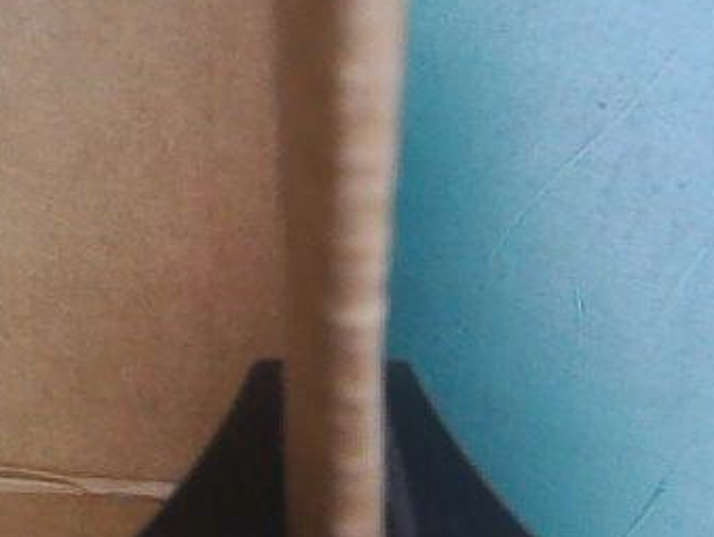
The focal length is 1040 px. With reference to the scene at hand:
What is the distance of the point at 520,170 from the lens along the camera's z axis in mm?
303

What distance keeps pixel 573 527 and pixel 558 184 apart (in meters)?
0.09

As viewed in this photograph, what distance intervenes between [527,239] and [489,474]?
0.07 meters

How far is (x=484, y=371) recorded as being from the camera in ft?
0.99

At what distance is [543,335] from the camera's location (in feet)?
0.99

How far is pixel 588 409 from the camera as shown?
298mm

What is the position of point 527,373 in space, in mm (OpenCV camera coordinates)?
(48, 29, 301)

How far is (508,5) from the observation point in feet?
1.00

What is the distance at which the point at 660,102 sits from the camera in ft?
0.98

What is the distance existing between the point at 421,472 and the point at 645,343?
21.4 centimetres

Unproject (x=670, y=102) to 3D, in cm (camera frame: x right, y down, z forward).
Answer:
(8.9, -4.7, 29.8)

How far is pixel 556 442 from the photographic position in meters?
0.30

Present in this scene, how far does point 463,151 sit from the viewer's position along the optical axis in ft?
1.00

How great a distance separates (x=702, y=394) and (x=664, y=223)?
4.7cm

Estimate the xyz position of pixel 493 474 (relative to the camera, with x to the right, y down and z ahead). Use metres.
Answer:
(0.038, 0.057, 0.301)

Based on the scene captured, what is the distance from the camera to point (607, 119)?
301 mm
